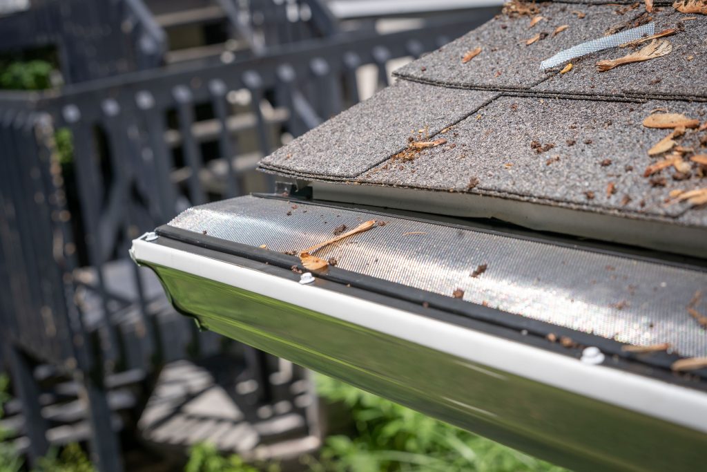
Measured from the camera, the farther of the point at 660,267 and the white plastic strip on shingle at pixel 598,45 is the white plastic strip on shingle at pixel 598,45.
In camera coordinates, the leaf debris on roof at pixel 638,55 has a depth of 24.2 inches.
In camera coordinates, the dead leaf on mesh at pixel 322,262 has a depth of 22.1 inches.
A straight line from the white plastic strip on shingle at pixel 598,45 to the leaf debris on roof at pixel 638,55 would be 1.4 inches long.
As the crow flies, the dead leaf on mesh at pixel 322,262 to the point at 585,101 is 6.6 inches.
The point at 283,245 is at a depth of 23.5 inches.
